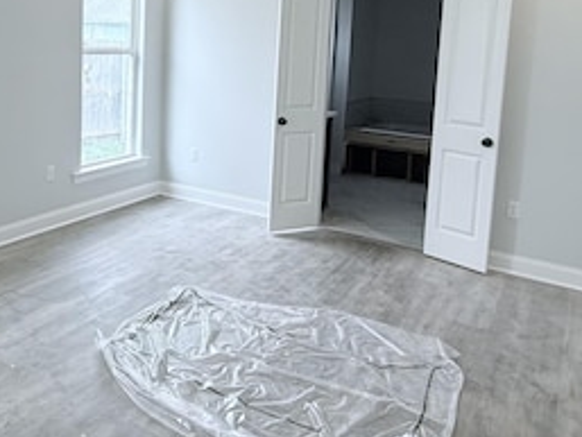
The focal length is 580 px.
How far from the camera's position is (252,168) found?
5.06m

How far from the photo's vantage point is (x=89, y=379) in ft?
8.83

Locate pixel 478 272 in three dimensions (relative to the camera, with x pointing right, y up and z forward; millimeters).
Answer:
(1209, -295, 4299)

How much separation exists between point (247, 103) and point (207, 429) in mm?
3055

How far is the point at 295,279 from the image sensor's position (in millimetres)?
3938

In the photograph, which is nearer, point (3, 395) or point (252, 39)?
point (3, 395)

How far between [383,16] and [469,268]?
3.96m

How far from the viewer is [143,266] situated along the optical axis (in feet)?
12.8

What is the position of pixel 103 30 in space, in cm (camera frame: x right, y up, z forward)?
(-159, 158, 452)

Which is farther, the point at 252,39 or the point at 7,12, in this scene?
the point at 252,39

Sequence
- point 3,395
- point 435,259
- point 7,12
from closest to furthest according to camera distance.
point 3,395 < point 7,12 < point 435,259

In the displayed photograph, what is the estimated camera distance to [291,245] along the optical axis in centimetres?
454

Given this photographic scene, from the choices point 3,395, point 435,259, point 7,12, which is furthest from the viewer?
point 435,259

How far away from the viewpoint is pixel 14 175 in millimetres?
3957

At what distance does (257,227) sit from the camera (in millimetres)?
4859

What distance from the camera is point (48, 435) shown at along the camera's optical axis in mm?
2332

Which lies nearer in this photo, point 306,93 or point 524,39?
point 524,39

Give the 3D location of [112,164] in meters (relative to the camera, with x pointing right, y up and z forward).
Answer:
(-1.56, 0.48, 4.86)

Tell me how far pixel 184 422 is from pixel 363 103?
213 inches

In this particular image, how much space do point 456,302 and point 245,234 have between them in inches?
63.4

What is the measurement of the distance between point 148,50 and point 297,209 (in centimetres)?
192

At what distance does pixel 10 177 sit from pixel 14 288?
0.94m

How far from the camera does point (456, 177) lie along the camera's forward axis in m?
4.22
